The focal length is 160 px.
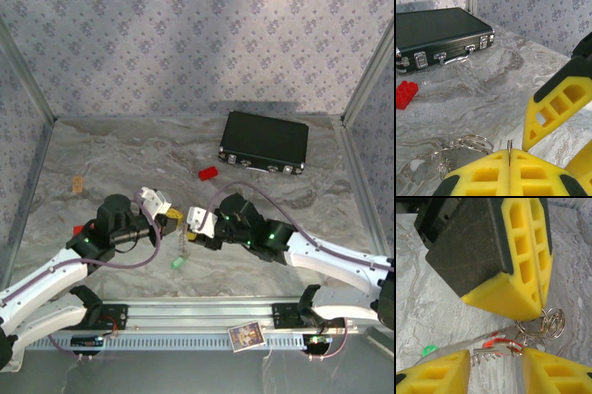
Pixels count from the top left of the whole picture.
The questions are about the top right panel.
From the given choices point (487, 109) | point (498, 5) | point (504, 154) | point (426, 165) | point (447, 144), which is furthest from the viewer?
point (498, 5)

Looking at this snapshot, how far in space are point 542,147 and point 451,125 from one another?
19.2 cm

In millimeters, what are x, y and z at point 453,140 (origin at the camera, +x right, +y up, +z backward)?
(-77, -81, -309)

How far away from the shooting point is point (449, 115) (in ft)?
1.14

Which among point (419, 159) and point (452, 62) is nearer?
point (419, 159)

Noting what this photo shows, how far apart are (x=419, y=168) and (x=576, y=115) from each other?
36.4 cm

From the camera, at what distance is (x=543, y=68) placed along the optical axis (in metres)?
0.52

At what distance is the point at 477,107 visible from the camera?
0.37 m

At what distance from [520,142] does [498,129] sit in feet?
0.17

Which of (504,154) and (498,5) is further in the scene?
(498,5)

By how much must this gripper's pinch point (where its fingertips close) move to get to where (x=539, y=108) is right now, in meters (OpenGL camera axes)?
(0.021, 0.028, -0.007)

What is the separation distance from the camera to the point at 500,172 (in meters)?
0.07

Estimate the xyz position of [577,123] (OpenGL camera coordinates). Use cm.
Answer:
(20.5, -6.4, -37.8)

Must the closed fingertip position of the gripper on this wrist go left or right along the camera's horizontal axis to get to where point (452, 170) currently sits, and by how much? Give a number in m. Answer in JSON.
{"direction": "left", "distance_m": 0.077}

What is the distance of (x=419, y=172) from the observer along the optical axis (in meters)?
0.27

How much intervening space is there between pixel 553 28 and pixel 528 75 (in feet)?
1.05

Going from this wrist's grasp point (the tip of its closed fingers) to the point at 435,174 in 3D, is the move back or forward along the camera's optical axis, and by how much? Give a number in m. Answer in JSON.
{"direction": "forward", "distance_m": 0.174}

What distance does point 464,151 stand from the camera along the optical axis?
295 millimetres

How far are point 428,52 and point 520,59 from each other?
0.924 ft

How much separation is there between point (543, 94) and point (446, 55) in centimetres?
39.7

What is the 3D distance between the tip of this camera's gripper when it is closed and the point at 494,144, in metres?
0.23

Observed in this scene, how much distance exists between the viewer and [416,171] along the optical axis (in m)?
0.27

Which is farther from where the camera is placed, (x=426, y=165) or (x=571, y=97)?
(x=426, y=165)

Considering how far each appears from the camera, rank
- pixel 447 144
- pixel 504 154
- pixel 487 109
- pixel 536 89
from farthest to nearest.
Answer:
pixel 536 89 > pixel 487 109 > pixel 447 144 > pixel 504 154

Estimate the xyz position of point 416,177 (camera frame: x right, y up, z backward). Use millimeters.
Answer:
(-121, -125, -260)

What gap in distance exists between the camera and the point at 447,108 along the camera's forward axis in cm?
35.8

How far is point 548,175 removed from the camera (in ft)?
0.20
